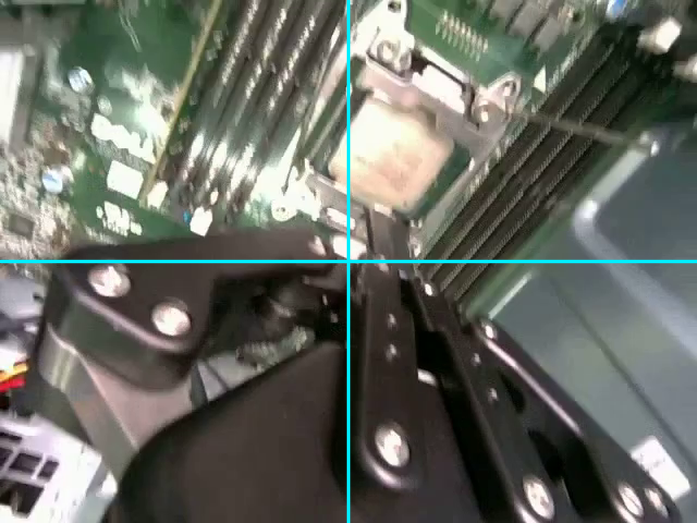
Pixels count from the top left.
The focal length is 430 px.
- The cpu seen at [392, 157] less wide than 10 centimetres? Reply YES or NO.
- YES
